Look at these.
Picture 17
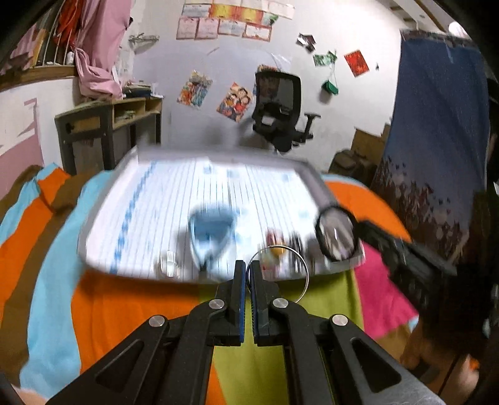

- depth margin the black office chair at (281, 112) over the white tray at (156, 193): 1.085 m.
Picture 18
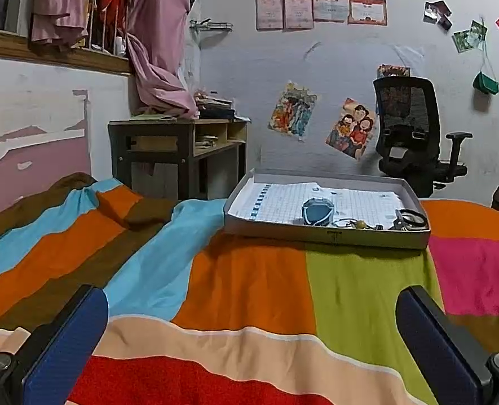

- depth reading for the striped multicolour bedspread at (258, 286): 0.476 m.
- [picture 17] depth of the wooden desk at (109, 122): 0.646 m.
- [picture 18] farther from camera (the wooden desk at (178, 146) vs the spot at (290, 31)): The spot at (290, 31).
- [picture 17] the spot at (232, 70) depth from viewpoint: 1.501 m.
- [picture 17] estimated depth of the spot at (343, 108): 1.847 m.
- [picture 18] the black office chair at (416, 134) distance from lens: 1.718 m.
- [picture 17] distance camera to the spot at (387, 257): 0.109 m.
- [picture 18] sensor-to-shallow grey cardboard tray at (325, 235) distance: 0.530 m.
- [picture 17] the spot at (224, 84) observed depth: 1.576 m.
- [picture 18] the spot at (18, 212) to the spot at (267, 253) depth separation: 0.284 m.
